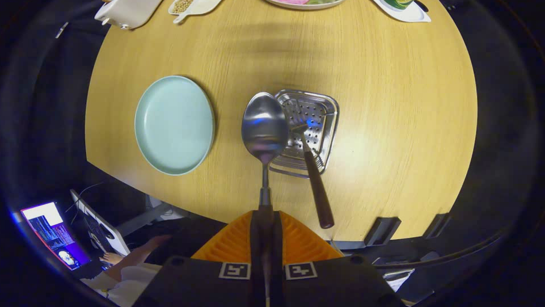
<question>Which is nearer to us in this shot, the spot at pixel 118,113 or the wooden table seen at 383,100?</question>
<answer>the wooden table seen at 383,100</answer>
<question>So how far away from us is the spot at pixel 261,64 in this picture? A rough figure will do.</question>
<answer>11in</answer>
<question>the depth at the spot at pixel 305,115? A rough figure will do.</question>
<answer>11in</answer>
